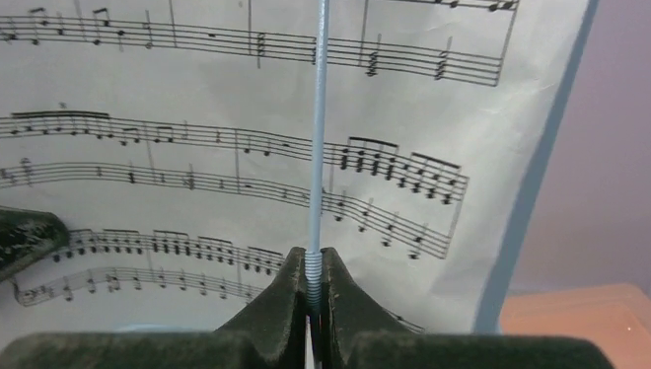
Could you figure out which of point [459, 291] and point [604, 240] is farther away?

Point [604, 240]

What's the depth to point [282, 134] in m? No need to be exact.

0.15 metres

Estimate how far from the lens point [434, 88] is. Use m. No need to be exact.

0.13 metres

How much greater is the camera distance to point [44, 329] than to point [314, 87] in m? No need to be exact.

0.05 metres

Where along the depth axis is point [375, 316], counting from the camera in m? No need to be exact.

0.08 metres

